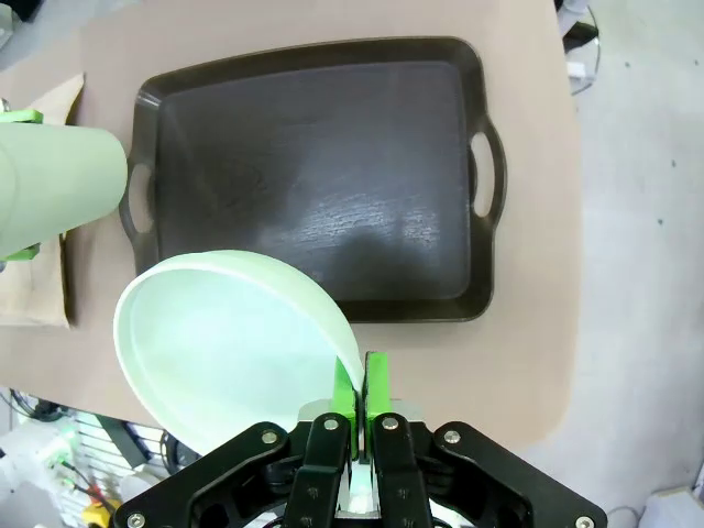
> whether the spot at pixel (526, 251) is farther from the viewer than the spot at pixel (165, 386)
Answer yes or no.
Yes.
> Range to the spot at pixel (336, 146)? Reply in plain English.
Roughly 399 mm from the viewpoint.
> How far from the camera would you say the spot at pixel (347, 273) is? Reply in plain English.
414 mm.
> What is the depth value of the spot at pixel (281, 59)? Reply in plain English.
382 mm.
